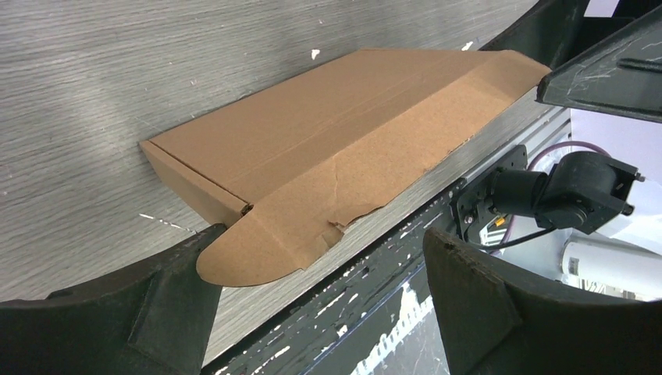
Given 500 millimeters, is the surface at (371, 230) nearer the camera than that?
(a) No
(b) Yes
(b)
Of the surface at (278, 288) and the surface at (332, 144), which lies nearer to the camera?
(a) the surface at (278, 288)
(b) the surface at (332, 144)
(b)
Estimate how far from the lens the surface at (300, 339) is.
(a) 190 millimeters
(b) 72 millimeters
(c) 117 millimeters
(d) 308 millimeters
(d)
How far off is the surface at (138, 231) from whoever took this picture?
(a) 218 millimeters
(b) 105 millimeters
(a)
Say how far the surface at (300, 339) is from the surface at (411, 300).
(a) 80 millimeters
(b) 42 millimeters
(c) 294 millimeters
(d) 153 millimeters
(d)
